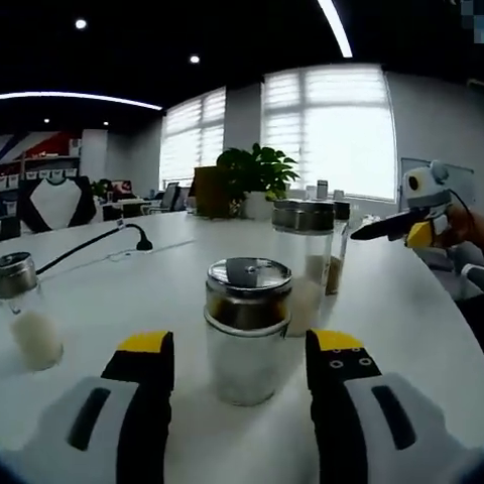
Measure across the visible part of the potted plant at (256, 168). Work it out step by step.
Real size ≈ 30.7 cm
Opposite edges: (233, 201), (272, 148)
Size in the image = sqrt((272 - 233)^2 + (201 - 148)^2) = 66 px
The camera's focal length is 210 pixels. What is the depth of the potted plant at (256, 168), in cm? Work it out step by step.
Distance = focal length * real size / size in the image = 210 * 30.7 / 66 = 97.7 cm
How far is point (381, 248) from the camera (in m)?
0.506
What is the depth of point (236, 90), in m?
2.622
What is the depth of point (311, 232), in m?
0.156
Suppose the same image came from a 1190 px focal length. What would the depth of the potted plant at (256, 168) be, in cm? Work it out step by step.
Distance = focal length * real size / size in the image = 1190 * 30.7 / 66 = 553.5 cm
